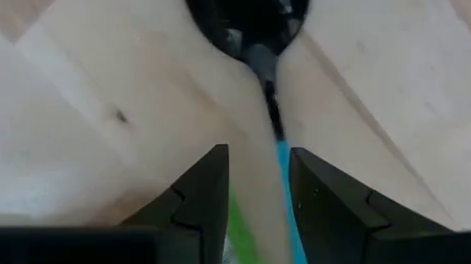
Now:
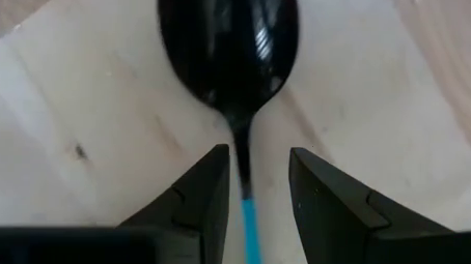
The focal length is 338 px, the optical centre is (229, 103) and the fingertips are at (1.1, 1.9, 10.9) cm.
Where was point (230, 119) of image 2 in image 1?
[256, 69]
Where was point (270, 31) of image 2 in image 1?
out of view
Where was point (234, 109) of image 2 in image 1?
[258, 58]
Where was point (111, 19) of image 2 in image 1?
out of view
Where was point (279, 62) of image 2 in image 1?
[296, 4]
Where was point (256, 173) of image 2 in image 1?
[286, 117]
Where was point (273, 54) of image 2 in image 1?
out of view
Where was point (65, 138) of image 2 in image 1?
[106, 106]
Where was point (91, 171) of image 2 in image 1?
[133, 133]
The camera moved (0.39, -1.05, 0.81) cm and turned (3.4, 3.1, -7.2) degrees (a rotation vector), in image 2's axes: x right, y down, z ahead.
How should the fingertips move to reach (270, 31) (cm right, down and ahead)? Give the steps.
In image 1: out of view, so can't triangulate
Estimated depth ≈ 10.2 cm
Right of the camera = (x − centre x) × depth ÷ focal length = (270 − 229) × 10.2 ÷ 338 = 1.2 cm
Down from the camera = (y − centre y) × depth ÷ focal length = (31 − 103) × 10.2 ÷ 338 = -2.2 cm
From the fingertips = (right, down, depth) − fingertips = (1.2, -2.2, 10.2) − (1.1, 1.9, 10.9) = (0.1, -4.1, -0.7) cm
Would closing now pinch that exact spot? no
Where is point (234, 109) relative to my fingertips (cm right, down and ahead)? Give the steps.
In image 1: (258, 58)
Lens distortion: small
Corrected for the turn = (258, 58) rotated by (-3.4, -3.1, 7.2) degrees = (244, 81)
Disparity in y = 81 − 109 = -28 px
Pixels from centre = 81 − 103 = -22 px
Depth = (focal length × move down − pixels from centre × move ahead) ÷ disparity = (338 × (-1.05) − (-22) × 0.81) ÷ (-28) = (-354.9 − (-17.82)) ÷ (-28) = -337.08 ÷ (-28) = 12.0 cm
Right of the camera = (x − centre x) × depth ÷ focal length = (234 − 229) × 12.0 ÷ 338 = 0.2 cm
Down from the camera = (y − centre y) × depth ÷ focal length = (109 − 103) × 12.0 ÷ 338 = 0.2 cm
From the fingertips = (right, down, depth) − fingertips = (0.2, 0.2, 12.0) − (1.1, 1.9, 10.9) = (-0.9, -1.7, 1.1) cm
Would closing now pinch that exact spot? no
